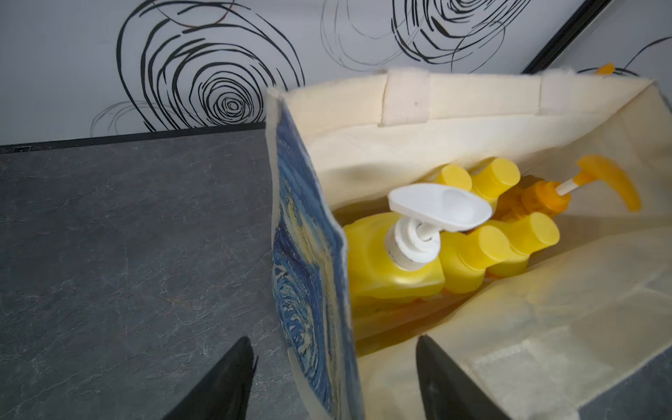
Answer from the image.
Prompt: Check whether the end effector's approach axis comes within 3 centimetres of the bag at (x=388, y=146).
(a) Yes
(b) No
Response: b

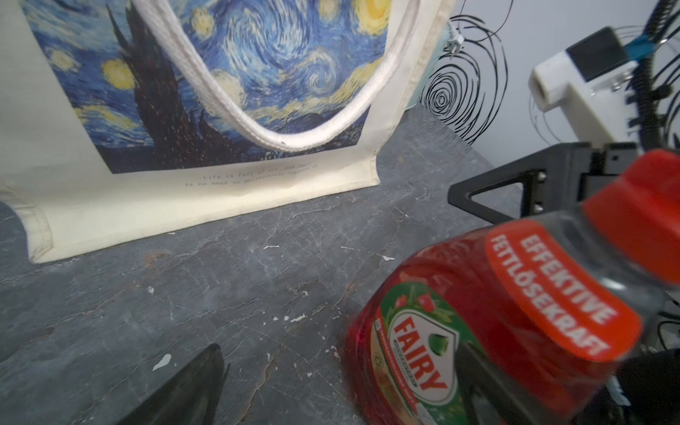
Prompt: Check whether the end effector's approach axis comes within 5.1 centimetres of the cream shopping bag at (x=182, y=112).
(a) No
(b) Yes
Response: a

